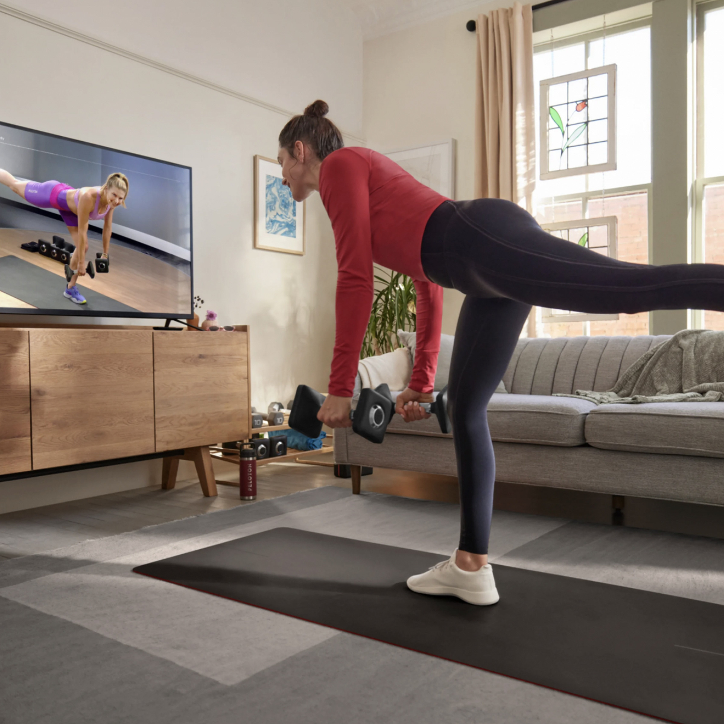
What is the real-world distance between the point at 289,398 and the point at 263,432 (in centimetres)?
64

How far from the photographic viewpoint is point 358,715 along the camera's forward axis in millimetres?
1218

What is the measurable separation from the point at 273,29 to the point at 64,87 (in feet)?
5.56

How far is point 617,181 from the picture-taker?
445cm

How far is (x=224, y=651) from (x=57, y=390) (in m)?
1.59

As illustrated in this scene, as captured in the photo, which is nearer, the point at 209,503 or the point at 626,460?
the point at 626,460

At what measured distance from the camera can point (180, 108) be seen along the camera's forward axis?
12.6 ft

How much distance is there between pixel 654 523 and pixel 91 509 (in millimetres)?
2379

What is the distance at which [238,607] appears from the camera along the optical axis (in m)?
1.75

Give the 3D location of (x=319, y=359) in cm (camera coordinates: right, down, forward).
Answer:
(-30, -2, 489)

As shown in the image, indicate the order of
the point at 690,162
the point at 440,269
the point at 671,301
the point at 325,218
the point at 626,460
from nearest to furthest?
the point at 671,301
the point at 440,269
the point at 626,460
the point at 690,162
the point at 325,218

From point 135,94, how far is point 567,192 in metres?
2.77

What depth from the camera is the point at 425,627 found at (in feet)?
5.17

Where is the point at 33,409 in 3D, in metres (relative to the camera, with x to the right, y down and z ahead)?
(-1.25, 0.18, 2.62)

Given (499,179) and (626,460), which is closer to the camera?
(626,460)

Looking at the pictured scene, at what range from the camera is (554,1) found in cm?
444

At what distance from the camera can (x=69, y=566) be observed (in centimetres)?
215

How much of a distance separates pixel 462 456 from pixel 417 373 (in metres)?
0.29

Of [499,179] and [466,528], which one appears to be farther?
[499,179]

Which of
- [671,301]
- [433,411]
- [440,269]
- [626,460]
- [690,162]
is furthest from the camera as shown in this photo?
[690,162]

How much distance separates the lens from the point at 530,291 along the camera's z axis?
4.25ft

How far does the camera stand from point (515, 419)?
2775 mm

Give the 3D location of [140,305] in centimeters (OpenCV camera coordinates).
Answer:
(-107, -27, 333)
